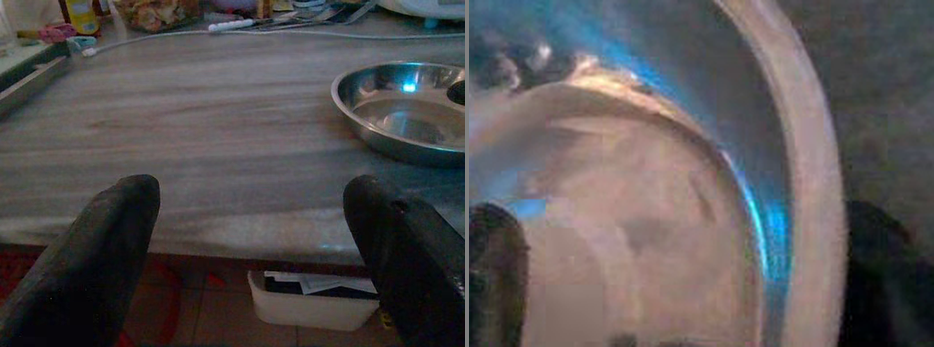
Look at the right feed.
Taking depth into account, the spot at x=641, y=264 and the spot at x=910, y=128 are 5 centimeters apart.
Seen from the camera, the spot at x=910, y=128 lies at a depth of 11 centimeters.
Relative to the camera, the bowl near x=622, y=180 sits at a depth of 14 centimeters.
